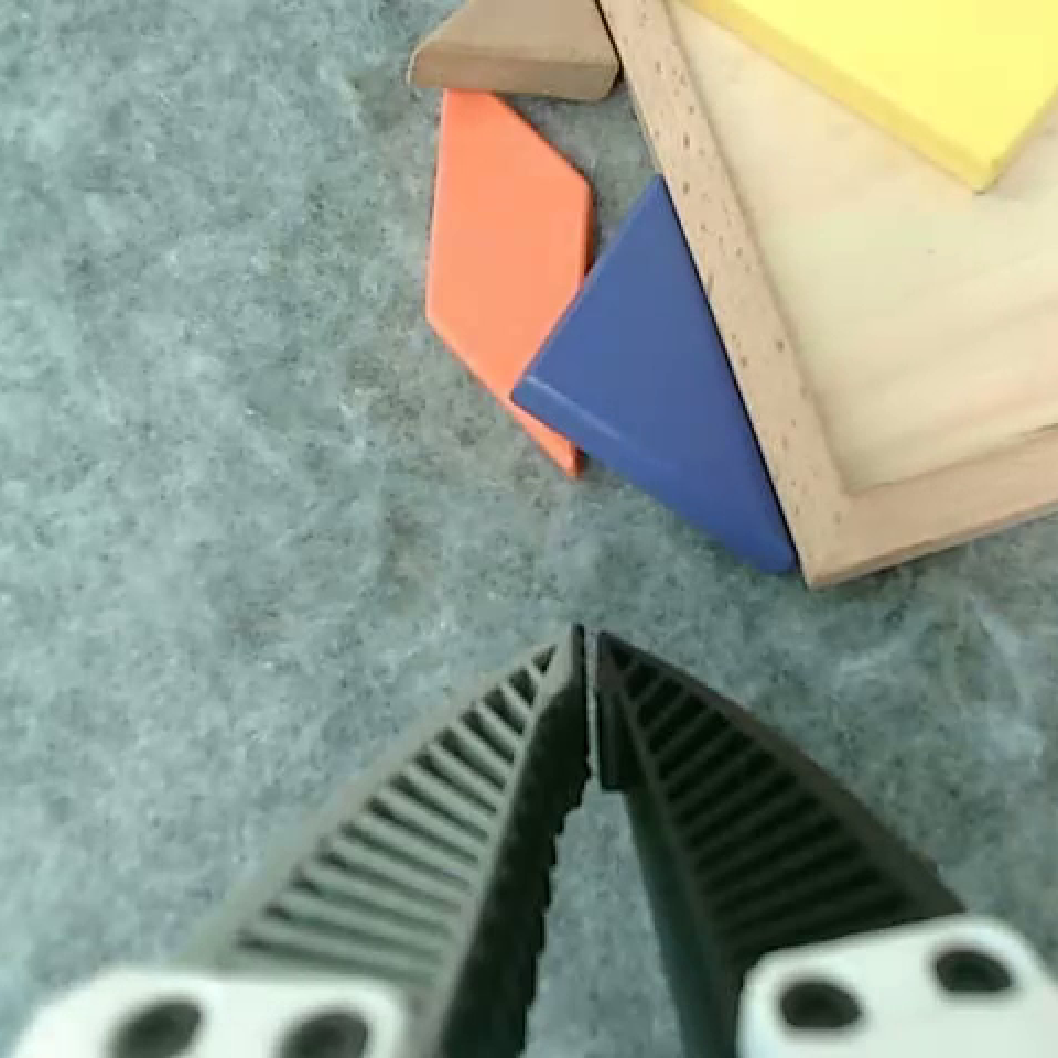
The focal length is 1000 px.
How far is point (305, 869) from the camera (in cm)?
8.7
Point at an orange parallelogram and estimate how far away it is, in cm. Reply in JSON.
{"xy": [508, 265], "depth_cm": 14.8}
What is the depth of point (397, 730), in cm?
13.7
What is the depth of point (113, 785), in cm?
13.8
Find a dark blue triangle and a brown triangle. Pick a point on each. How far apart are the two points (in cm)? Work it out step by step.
Dark blue triangle: at (646, 375), depth ≈ 13.5 cm
Brown triangle: at (521, 42), depth ≈ 15.1 cm
Gap across the image ≈ 5.5 cm
Depth gap = 15.1 - 13.5 = 1.6 cm
Total distance = √(gap across the image² + depth gap²) = √(5.5² + 1.6²) = 5.7 cm
